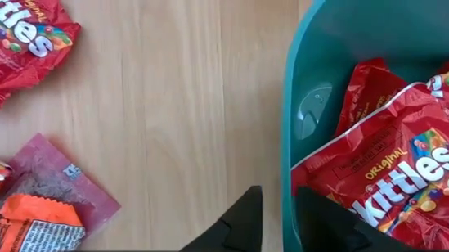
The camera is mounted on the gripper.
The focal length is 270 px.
From the jaws, how far left or right is the red candy packet at (34, 29)? Reply in plain English. Close to 12.5 cm to the left.
What advance is still needed to bring the fingertips level with the red candy packet at (34, 29)? Reply in plain English. That'd be 5.4 cm.
